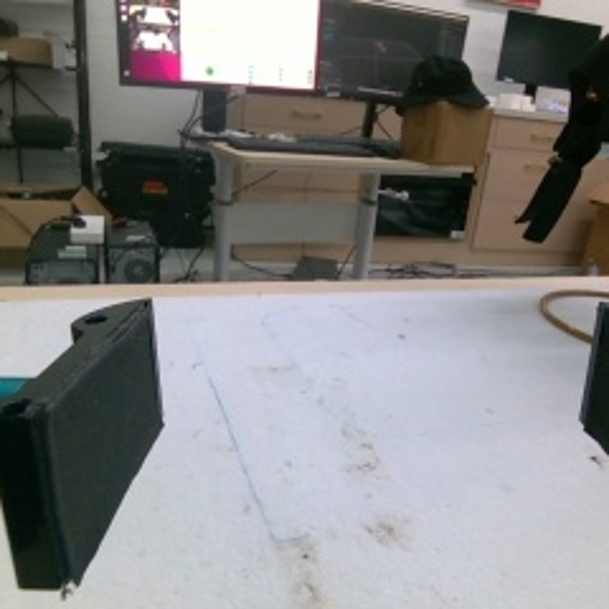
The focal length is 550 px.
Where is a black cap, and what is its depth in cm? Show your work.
Position in the image: (442, 82)
Endpoints: (444, 99), (445, 56)
Size in the image = √((445 - 444)² + (99 - 56)²) = 43 px
Actual size ≈ 13.0 cm
Depth = focal length × actual size / size in the image = 550 × 13.0 / 43 = 166.3 cm
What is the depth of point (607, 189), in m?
2.985
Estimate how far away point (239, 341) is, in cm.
35.1
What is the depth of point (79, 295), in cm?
41.9
